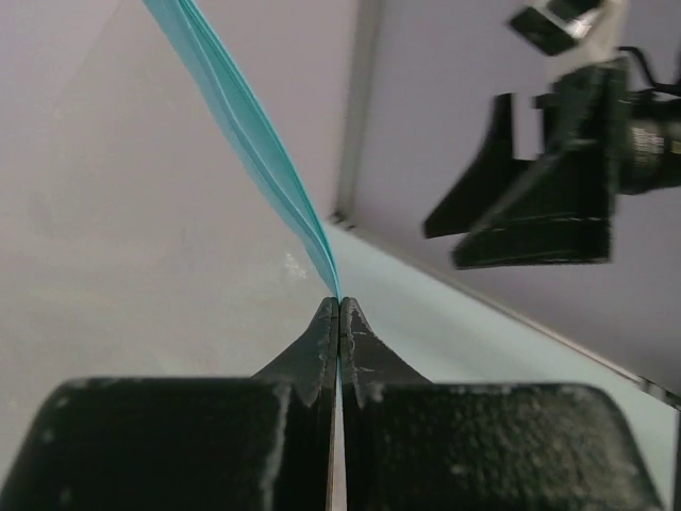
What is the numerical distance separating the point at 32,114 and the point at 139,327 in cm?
29.7

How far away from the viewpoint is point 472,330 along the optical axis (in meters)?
0.714

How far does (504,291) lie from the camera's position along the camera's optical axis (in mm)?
813

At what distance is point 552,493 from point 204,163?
62.6 cm

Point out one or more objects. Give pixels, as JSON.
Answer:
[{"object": "strip", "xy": [255, 149]}]

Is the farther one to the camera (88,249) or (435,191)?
(435,191)

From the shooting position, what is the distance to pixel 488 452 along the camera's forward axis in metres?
0.030

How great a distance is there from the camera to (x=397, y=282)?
0.776 metres

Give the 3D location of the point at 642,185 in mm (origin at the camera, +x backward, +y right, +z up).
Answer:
(-239, 176, 40)

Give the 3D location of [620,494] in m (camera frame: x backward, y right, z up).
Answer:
(-0.028, 0.019, -0.017)

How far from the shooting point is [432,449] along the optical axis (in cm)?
3.0

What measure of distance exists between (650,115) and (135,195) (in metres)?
0.543

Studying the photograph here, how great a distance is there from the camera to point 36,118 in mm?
417

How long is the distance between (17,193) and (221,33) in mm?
280

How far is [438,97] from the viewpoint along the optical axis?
27.55 inches

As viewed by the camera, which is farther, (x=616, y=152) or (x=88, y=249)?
(x=88, y=249)

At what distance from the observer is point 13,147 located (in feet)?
1.351

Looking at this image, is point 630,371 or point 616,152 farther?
point 630,371
